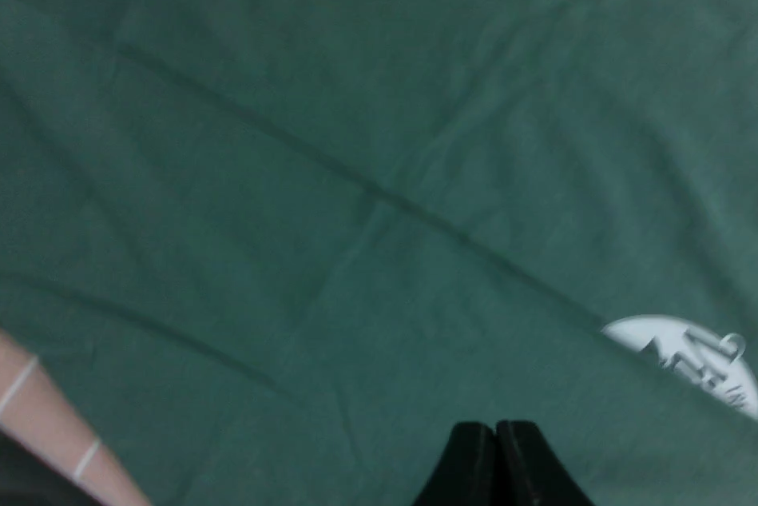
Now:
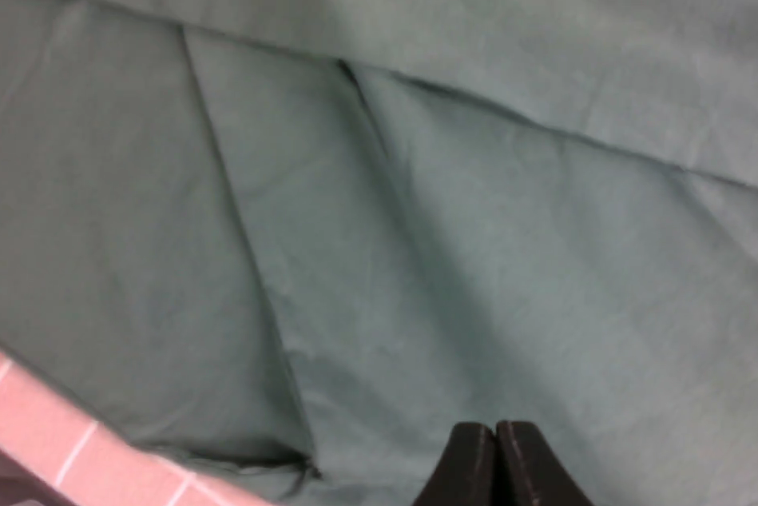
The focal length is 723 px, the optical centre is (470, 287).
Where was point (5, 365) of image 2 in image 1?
[28, 370]
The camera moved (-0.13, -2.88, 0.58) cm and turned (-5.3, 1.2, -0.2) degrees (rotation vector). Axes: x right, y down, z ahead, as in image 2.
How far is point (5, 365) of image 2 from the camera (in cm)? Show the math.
In image 1: (28, 370)
Lens distortion: small
With the camera's turn undone = (28, 370) rotated by (5.3, -1.2, 0.2) degrees = (10, 302)
Disparity in y = 302 - 365 = -63 px
Pixels from centre = 302 - 287 = 15 px
Depth = (focal length × move down - pixels from centre × move ahead) / disparity = (723 × (-2.88) - 15 × 0.58) / (-63) = (-2082.24 - 8.7) / (-63) = -2090.94 / (-63) = 33.2 cm
